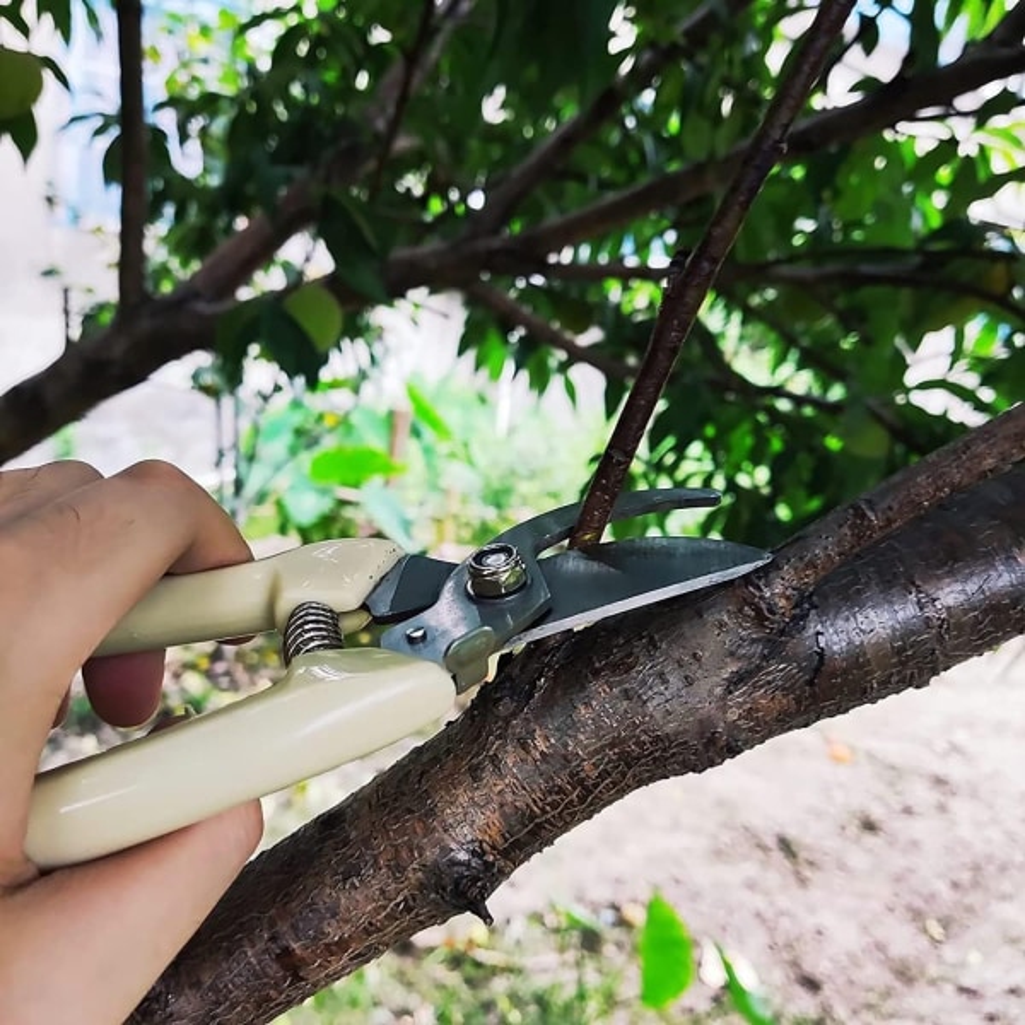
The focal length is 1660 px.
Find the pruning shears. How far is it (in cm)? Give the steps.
Pixel: (354, 679)
Edges: (31, 807), (718, 499)
Size in the image = √((718 - 31)² + (807 - 499)²) = 753 px
Physical size ≈ 16.6 cm
Depth = focal length × physical size / size in the image = 1660 × 16.6 / 753 = 36.6 cm
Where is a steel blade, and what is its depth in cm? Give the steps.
Pixel: (632, 579)
Edges: (503, 648), (766, 552)
Size in the image = √((766 - 503)² + (648 - 552)²) = 280 px
Physical size ≈ 6.2 cm
Depth = focal length × physical size / size in the image = 1660 × 6.2 / 280 = 36.8 cm
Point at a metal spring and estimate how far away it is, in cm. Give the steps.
Pixel: (311, 631)
Edges: (282, 648), (337, 615)
Size in the image = √((337 - 282)² + (648 - 615)²) = 64 px
Physical size ≈ 1.4 cm
Depth = focal length × physical size / size in the image = 1660 × 1.4 / 64 = 36.3 cm
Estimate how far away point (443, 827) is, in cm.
36.2
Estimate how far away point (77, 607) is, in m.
0.338
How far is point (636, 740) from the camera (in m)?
0.355
